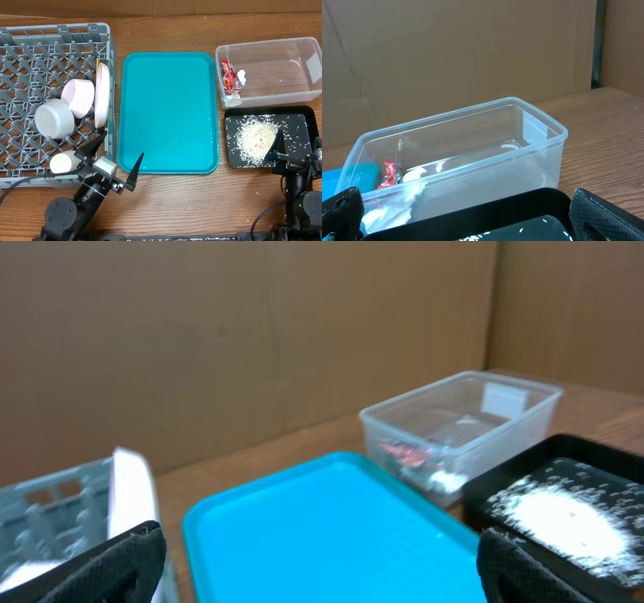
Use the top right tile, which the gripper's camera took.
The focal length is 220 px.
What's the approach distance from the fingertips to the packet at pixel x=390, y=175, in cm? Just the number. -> 22.6
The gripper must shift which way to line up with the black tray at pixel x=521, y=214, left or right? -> right
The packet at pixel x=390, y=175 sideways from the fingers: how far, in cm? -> 13.0 left
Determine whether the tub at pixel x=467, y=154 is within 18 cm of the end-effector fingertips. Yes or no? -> no
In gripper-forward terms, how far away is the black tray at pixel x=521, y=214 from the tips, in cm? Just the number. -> 13.8
